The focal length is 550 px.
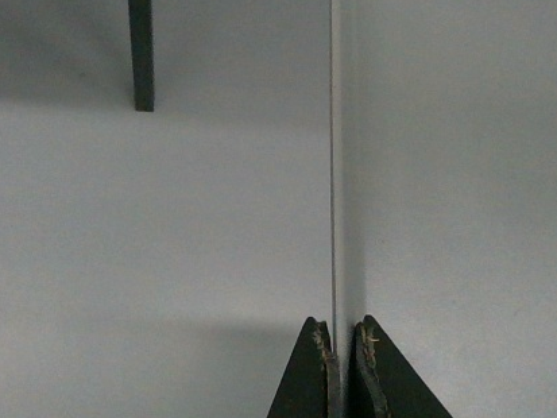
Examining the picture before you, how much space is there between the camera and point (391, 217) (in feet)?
0.389

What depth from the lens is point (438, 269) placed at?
11.4cm

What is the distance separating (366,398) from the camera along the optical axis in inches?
3.23

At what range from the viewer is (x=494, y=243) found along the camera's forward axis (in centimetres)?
11.8

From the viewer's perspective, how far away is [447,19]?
0.474 feet

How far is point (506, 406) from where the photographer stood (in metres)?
0.105

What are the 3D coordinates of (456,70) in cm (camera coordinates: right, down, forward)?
(4.6, -3.6, 13.8)

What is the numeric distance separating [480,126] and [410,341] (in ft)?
0.189

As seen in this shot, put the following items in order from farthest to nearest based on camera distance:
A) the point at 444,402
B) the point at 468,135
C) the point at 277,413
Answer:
the point at 468,135 → the point at 444,402 → the point at 277,413

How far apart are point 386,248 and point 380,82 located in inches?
1.70

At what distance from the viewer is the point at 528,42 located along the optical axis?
14.6cm

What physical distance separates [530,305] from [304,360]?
0.188 feet

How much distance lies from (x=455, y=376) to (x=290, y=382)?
0.044 meters

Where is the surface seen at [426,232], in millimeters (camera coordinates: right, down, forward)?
(32, 5, 117)

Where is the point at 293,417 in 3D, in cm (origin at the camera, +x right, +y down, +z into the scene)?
(0.2, 2.8, 7.3)

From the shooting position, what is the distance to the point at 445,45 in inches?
5.56

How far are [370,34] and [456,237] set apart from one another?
0.057 meters

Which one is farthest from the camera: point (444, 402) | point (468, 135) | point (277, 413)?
point (468, 135)

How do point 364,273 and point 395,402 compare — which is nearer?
point 395,402

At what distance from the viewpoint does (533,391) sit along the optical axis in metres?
0.106

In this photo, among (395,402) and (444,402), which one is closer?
(395,402)

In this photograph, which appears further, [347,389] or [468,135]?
[468,135]

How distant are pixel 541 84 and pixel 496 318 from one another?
6.7 centimetres
